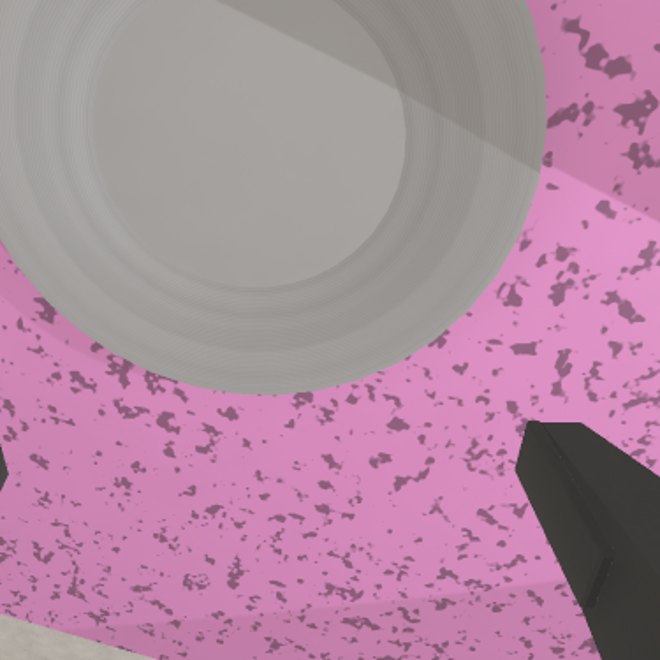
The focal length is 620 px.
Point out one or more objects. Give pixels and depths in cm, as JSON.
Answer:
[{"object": "plate", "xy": [252, 95], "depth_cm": 24.0}]

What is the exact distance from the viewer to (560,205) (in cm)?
26.4

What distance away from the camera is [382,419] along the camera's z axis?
32.8 centimetres

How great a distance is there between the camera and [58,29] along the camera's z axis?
0.729 feet

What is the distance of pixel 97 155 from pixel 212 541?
0.241 meters

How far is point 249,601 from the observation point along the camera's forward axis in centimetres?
41.0

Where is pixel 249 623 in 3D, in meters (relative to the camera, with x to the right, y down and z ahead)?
(-0.054, 0.192, 0.423)

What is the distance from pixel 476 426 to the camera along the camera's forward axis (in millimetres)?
327

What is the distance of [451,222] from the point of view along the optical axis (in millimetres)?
256

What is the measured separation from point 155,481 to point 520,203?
24.9 cm

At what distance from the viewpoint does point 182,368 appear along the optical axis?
293 millimetres

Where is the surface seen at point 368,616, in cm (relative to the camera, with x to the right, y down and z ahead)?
(2.3, 17.9, 41.1)

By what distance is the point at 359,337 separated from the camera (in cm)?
28.4
